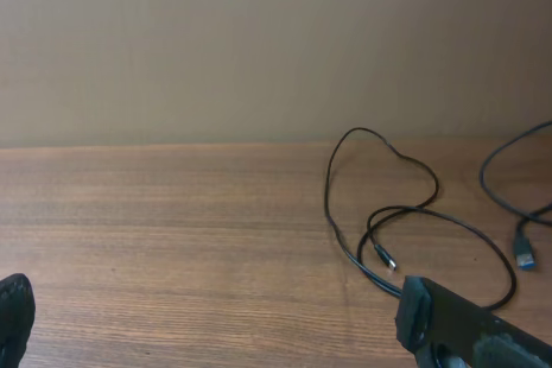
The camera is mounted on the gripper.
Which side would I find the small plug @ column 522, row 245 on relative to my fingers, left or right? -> My answer: right.
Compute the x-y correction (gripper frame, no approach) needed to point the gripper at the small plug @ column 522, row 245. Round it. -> The gripper should go 28 cm right and 16 cm down.
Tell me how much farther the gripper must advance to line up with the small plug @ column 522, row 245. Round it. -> The small plug @ column 522, row 245 is 22 cm ahead.
